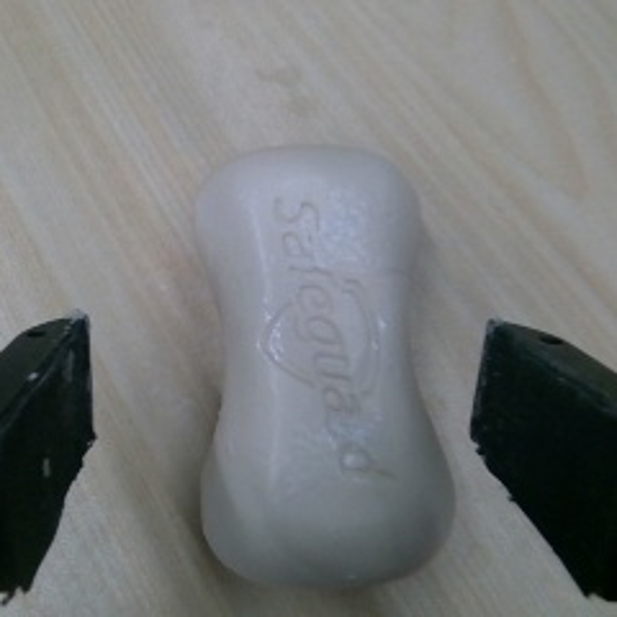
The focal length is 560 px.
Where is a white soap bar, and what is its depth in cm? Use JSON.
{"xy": [325, 474], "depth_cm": 10.3}
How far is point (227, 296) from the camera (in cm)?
11.8
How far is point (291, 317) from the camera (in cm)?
11.0
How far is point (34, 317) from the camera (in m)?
0.140
